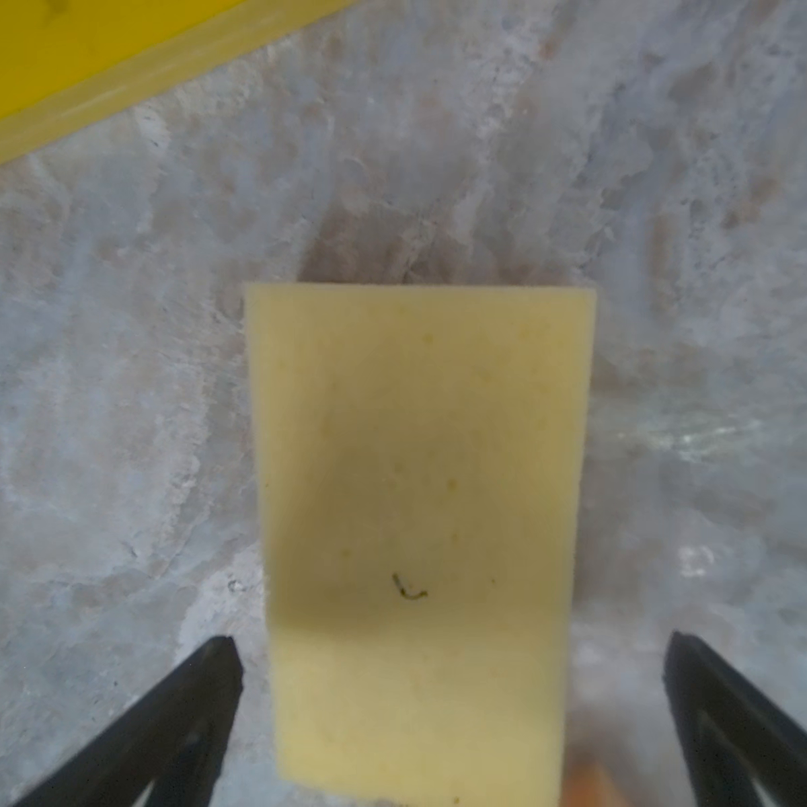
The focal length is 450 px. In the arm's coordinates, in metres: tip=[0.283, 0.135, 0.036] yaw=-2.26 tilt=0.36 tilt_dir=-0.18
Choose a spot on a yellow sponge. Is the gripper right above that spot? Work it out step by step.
Yellow sponge: at (421, 393)
Where the gripper would land: (450, 647)
Offset right in the picture: about -0.006 m
Offset up in the picture: about 0.052 m
Picture right, in the arm's axes = (cos(yaw), sin(yaw)) = (cos(-2.26), sin(-2.26)) = (-0.636, -0.772)
Picture up, in the arm's axes = (-sin(yaw), cos(yaw)) = (0.772, -0.636)
Move = offset right * picture right + offset up * picture up = -0.006 * (-0.636, -0.772) + 0.052 * (0.772, -0.636) = (0.044, -0.028) m
New position = tip + move = (0.283, 0.135) + (0.044, -0.028) = (0.327, 0.107) m
Distance to move = sqrt(0.044^2 + (-0.028)^2) = 0.052 m
Lined up (within 0.02 m)? 0.052 >= 0.02, so no
